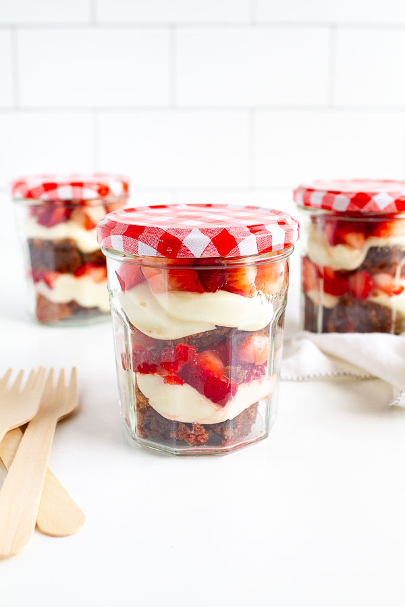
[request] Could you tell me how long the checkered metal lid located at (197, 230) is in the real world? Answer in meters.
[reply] ~0.084 metres
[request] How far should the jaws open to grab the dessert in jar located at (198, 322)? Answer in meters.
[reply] ~0.072 metres
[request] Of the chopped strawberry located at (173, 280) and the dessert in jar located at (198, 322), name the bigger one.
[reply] the dessert in jar
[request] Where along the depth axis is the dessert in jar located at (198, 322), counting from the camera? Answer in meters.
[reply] ~0.381 metres
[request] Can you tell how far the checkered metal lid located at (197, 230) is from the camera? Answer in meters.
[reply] ~0.373 metres
